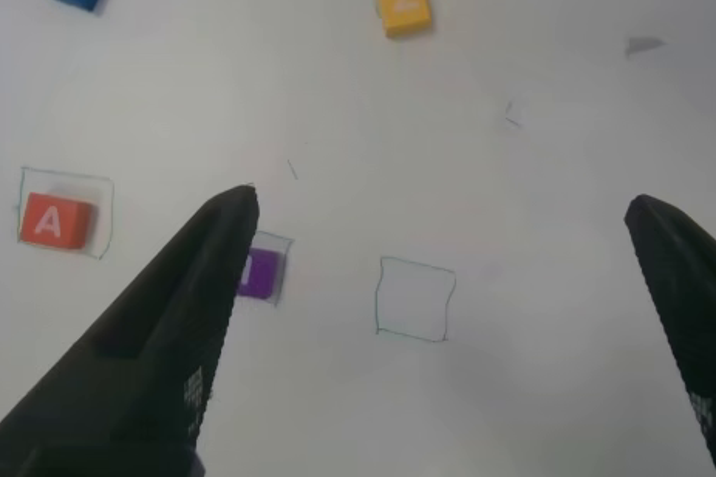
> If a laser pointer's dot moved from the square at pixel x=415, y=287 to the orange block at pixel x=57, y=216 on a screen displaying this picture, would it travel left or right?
Left
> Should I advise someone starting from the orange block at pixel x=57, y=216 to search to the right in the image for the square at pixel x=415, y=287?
Yes
